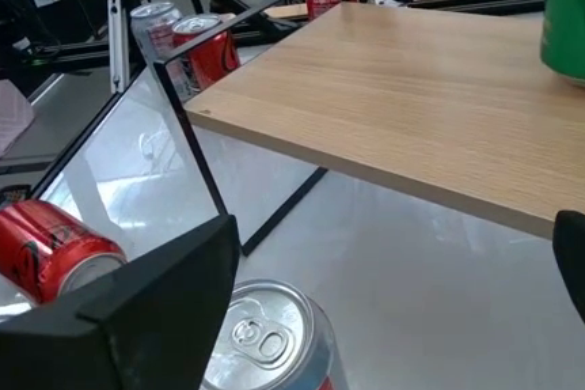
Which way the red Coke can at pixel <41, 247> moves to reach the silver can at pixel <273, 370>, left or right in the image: right.
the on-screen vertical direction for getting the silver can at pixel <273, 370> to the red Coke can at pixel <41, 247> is up
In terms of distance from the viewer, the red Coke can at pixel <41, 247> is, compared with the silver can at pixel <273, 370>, farther.
